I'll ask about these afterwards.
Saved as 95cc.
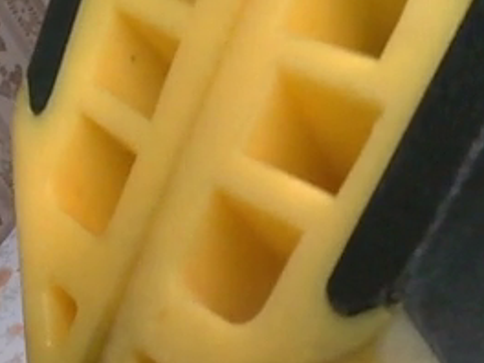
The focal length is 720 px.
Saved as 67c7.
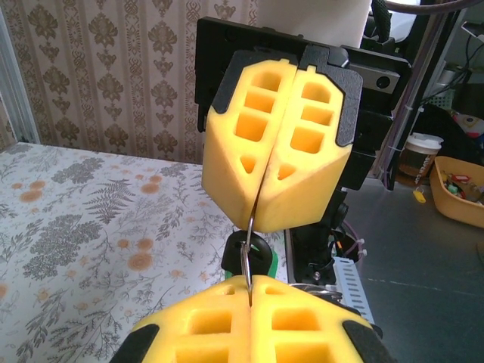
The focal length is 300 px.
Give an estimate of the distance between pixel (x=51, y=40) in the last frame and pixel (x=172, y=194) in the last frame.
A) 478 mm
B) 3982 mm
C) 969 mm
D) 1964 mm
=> A
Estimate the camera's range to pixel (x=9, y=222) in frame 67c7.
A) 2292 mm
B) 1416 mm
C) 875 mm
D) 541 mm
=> D
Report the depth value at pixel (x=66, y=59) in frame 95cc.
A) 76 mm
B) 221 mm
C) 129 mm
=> A
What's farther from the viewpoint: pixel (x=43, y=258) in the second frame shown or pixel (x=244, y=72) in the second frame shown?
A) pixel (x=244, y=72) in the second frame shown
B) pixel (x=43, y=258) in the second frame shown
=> B
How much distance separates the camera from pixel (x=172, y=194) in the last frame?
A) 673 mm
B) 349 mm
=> A
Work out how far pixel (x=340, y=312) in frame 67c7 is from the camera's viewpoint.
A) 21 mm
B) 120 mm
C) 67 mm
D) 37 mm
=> C
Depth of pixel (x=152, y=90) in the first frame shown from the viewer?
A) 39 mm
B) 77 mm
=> B
